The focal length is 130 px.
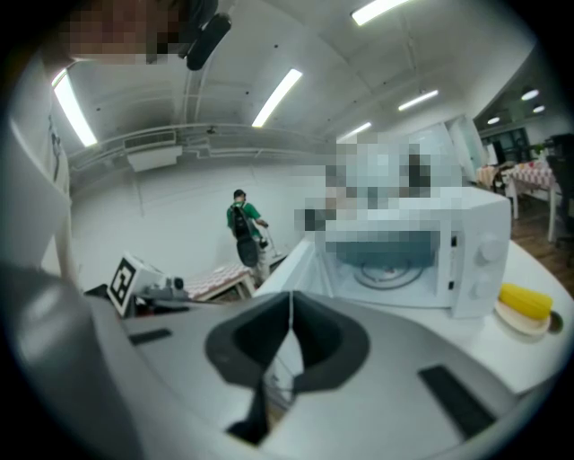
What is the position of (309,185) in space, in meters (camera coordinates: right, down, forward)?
(0.673, -1.401, 4.615)

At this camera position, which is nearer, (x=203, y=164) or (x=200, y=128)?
(x=200, y=128)

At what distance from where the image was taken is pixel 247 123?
116.56 inches

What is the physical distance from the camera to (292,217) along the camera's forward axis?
3.884 meters

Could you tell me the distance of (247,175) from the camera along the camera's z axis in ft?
10.737

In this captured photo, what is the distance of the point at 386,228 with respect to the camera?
0.256 m

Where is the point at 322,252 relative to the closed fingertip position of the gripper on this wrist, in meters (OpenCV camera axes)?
(0.100, 0.028, 0.280)

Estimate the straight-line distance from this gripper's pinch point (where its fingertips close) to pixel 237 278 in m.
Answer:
1.174

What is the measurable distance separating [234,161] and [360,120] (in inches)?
182.26

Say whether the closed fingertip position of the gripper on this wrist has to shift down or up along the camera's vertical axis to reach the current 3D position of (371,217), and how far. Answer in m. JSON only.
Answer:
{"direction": "up", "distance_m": 0.071}

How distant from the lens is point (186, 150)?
1.985 meters

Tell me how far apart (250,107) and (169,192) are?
2570mm

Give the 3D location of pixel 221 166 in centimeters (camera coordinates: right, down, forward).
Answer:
(-167.4, -140.8, 288.4)

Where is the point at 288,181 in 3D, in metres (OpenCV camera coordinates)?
(-0.074, -1.342, 4.057)

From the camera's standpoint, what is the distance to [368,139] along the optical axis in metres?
4.188

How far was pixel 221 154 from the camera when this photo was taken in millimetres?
2534

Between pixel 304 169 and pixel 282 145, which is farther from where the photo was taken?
pixel 304 169

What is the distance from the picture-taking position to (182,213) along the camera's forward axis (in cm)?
226.9

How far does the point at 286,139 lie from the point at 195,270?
176.73 inches

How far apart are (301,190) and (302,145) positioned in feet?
5.816

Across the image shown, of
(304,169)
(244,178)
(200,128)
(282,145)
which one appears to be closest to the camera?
(200,128)

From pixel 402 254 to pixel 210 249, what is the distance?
2.957m

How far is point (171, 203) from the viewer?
7.070ft

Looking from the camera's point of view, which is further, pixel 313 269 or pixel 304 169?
pixel 304 169

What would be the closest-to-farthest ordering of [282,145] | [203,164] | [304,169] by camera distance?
[203,164]
[282,145]
[304,169]

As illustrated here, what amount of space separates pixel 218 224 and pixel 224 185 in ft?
3.019

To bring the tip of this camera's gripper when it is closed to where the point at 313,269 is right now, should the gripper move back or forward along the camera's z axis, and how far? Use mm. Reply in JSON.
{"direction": "forward", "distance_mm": 254}
